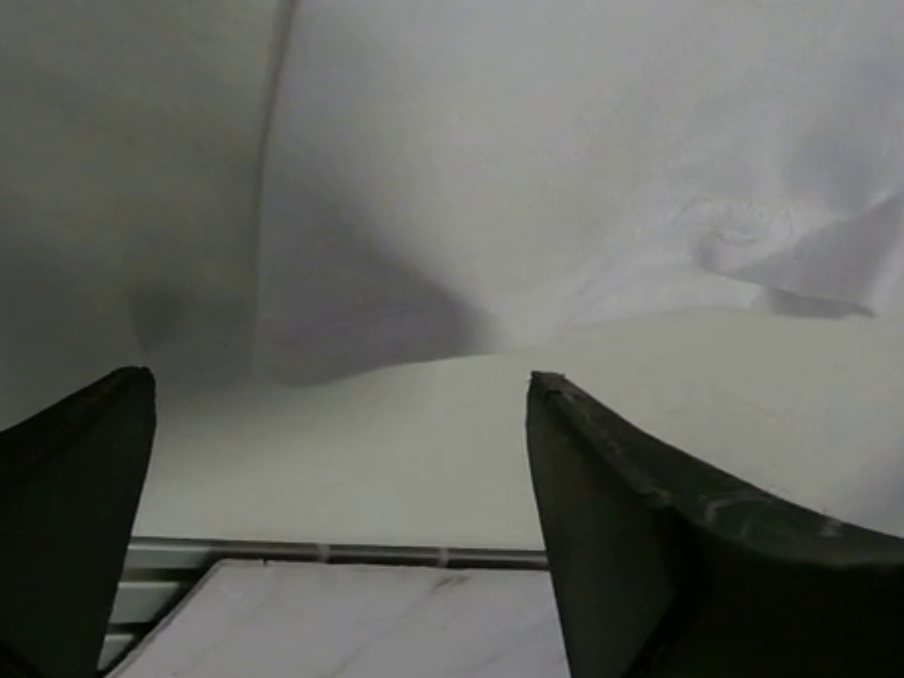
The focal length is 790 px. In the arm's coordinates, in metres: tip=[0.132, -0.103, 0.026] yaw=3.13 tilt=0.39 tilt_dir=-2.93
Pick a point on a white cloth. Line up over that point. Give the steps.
White cloth: pixel (643, 62)
Going straight down, the gripper lands at: (306, 323)
Gap right in the picture: about 0.066 m
Gap up in the picture: about 0.047 m
Picture right, in the arm's axes = (cos(yaw), sin(yaw)) = (cos(3.13), sin(3.13)) = (-1.000, 0.012)
Picture up, in the arm's axes = (-sin(yaw), cos(yaw)) = (-0.012, -1.000)
Move = gap right * picture right + gap up * picture up = 0.066 * (-1.000, 0.012) + 0.047 * (-0.012, -1.000) = (-0.067, -0.046) m
New position = tip + move = (0.132, -0.103) + (-0.067, -0.046) = (0.065, -0.149) m
Distance to move = sqrt((-0.067)^2 + (-0.046)^2) = 0.081 m
Already lined up (within 0.02 m)? 0.081 >= 0.02, so no
